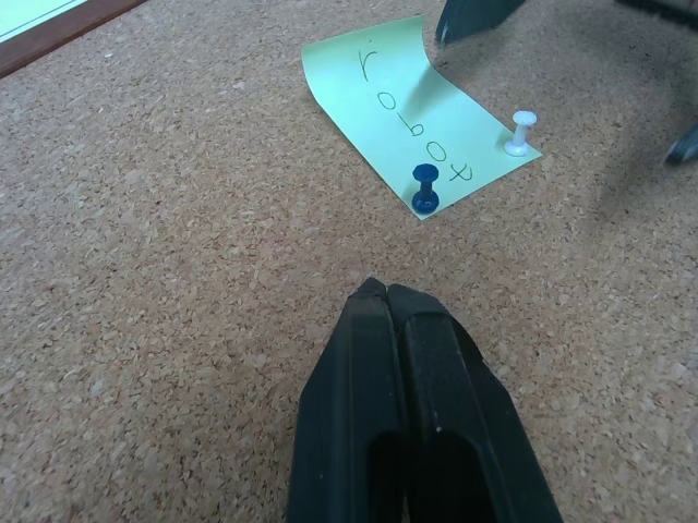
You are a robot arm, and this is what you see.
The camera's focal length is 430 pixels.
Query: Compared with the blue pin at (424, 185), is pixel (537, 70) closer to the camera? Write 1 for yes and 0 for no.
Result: 0
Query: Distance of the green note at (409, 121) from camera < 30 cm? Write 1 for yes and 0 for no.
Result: 1
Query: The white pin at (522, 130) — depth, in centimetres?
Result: About 13.4 cm
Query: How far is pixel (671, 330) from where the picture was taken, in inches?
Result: About 4.1 in
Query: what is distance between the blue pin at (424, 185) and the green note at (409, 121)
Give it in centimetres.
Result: About 3.8 cm
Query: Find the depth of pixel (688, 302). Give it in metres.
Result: About 0.109 m
